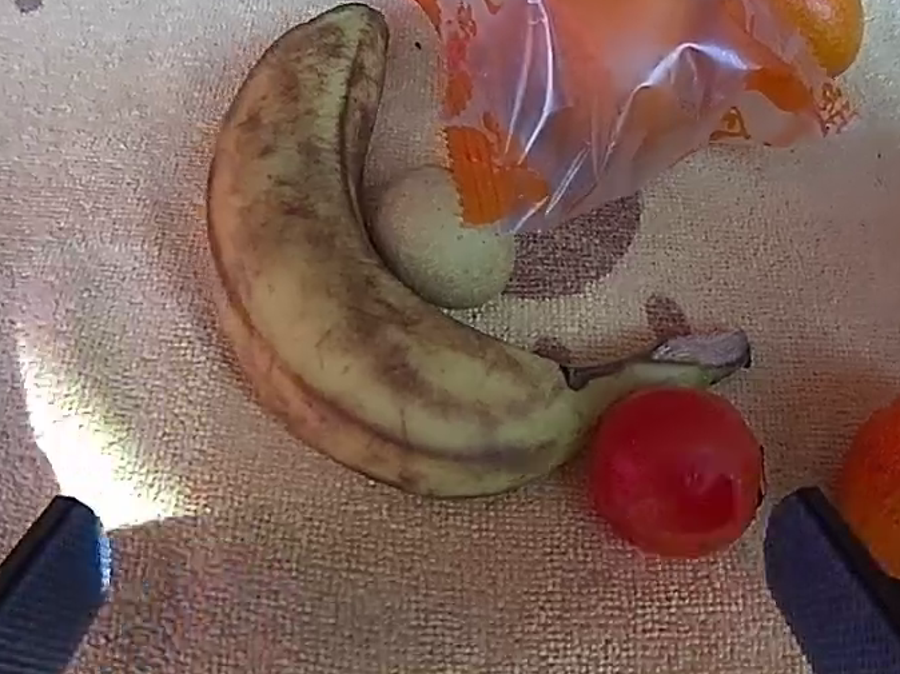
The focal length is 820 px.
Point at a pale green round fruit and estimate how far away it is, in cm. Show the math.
Location: (445, 260)
Edges: (384, 186), (495, 296)
Size in pixels = √((495 - 384)² + (296 - 186)²) = 156 px
Physical size ≈ 2.9 cm
Depth = focal length × physical size / size in pixels = 820 × 2.9 / 156 = 15.2 cm
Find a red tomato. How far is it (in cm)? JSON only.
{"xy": [676, 459], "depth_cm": 12.4}
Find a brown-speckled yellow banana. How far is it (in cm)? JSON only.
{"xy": [415, 399], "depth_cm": 12.9}
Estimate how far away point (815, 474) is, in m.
0.14
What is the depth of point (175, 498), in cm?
13.8
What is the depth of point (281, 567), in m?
0.13
